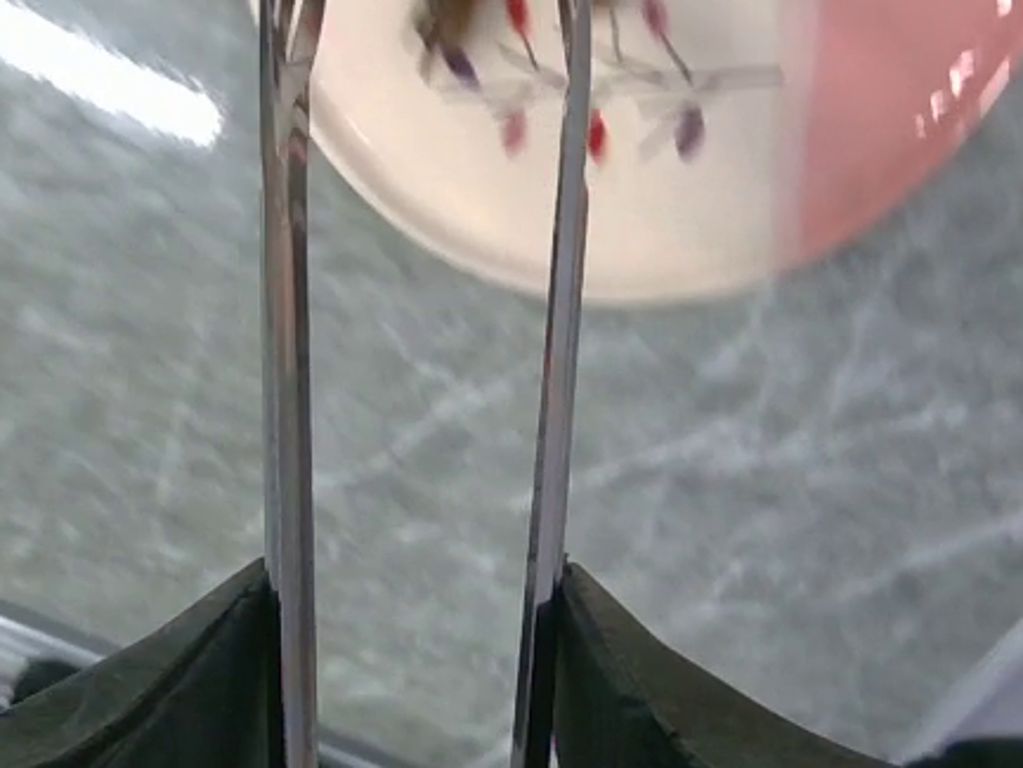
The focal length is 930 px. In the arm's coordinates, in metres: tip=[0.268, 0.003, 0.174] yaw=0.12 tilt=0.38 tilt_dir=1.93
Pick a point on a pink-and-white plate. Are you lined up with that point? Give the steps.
Pink-and-white plate: at (714, 164)
Spot straight below the gripper: (482, 279)
Offset right in the picture ≈ 0.065 m
Offset up in the picture ≈ 0.033 m
Picture right, in the arm's axes = (cos(yaw), sin(yaw)) = (cos(0.12), sin(0.12)) = (0.993, 0.120)
Picture up, in the arm's axes = (-sin(yaw), cos(yaw)) = (-0.120, 0.993)
Move = offset right * picture right + offset up * picture up = 0.065 * (0.993, 0.120) + 0.033 * (-0.120, 0.993) = (0.061, 0.041) m
Goal = tip + move = (0.268, 0.003) + (0.061, 0.041) = (0.329, 0.044) m
Distance to move = sqrt(0.061^2 + 0.041^2) = 0.073 m
Lined up (within 0.02 m)? 0.073 >= 0.02, so no
